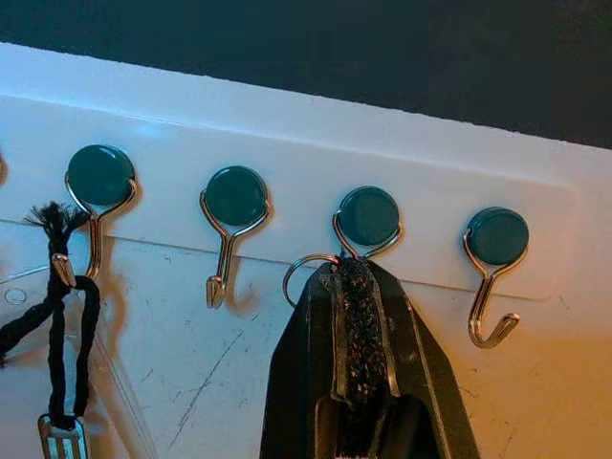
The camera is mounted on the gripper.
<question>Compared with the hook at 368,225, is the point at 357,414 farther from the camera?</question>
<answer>No.</answer>
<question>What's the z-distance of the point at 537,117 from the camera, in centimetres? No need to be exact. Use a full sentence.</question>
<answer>The estimated depth of the point at 537,117 from the camera is 12 cm.</answer>
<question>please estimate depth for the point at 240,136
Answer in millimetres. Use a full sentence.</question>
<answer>The point at 240,136 lies at roughly 119 mm from the camera.</answer>
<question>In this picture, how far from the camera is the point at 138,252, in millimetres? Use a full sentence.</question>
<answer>Along the camera's viewing axis, the point at 138,252 is 122 mm out.</answer>
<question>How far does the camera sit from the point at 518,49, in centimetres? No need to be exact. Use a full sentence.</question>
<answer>In this image, the depth of the point at 518,49 is roughly 12 cm.</answer>
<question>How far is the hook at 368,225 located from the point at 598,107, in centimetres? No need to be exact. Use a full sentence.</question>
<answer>The 3D distance between the hook at 368,225 and the point at 598,107 comes to 8 cm.</answer>
